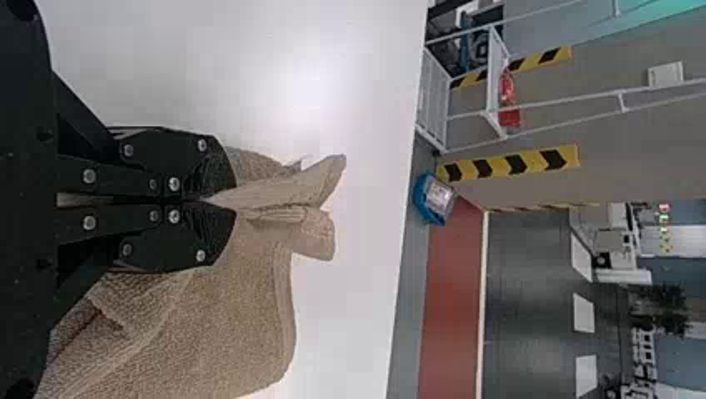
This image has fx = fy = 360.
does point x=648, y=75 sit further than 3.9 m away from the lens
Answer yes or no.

No.

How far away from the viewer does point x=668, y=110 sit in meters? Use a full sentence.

The camera is separated from point x=668, y=110 by 1.60 m.

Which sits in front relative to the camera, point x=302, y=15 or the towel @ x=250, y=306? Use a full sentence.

Of the two, point x=302, y=15 and the towel @ x=250, y=306, the one nearest the camera is the towel @ x=250, y=306.

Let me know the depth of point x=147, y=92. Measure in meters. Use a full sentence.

The distance from the camera to point x=147, y=92 is 0.26 m.

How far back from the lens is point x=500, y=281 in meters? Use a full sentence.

From the viewpoint of this photo, point x=500, y=281 is 3.14 m away.

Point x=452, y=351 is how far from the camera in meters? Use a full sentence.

Relative to the camera, point x=452, y=351 sits at a depth of 2.39 m.

